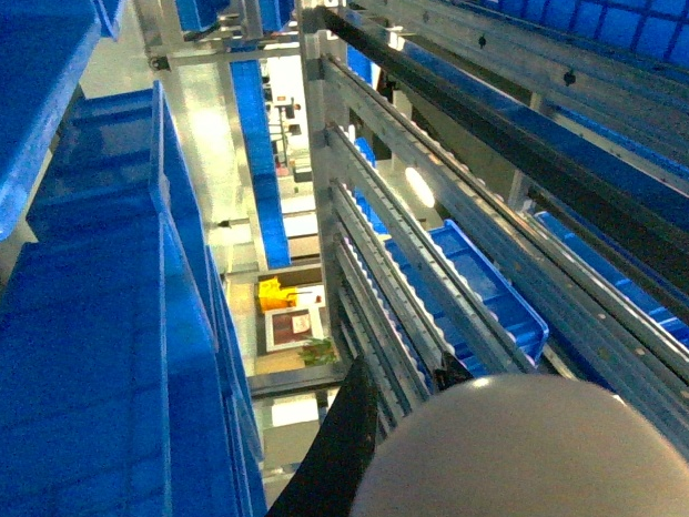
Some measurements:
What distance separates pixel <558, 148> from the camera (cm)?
approximately 34.0 centimeters
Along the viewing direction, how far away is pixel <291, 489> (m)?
approximately 0.075 meters
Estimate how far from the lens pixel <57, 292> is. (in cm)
approximately 52.3 centimeters
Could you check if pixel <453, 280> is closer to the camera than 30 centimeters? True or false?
false
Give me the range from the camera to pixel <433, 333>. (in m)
approximately 0.732 meters
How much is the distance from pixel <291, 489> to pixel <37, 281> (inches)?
approximately 22.7 inches
